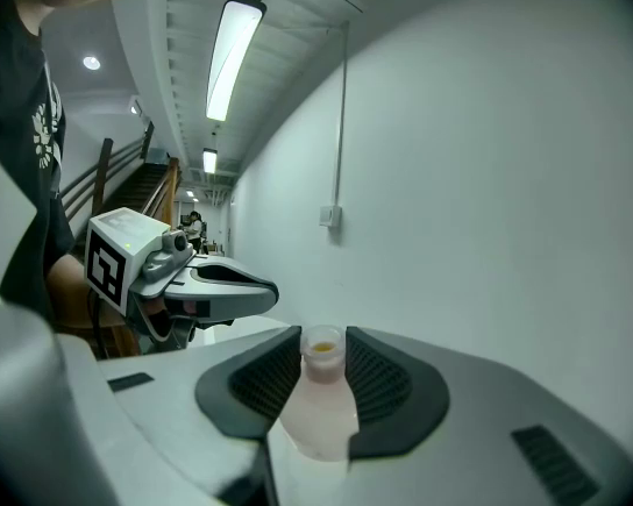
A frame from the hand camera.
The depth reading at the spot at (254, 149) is 2.23 m.
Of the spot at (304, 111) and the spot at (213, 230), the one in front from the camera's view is the spot at (304, 111).
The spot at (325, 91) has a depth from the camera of 0.77 m.
